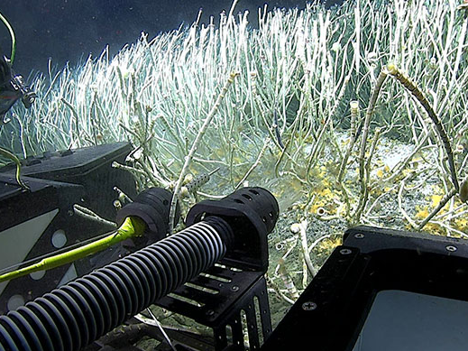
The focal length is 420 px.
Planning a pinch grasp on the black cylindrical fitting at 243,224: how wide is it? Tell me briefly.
Best guess: 11.3 cm.
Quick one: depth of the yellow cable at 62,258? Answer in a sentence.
Its depth is about 57.4 cm.
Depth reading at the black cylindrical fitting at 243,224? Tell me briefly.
Around 58.6 cm.
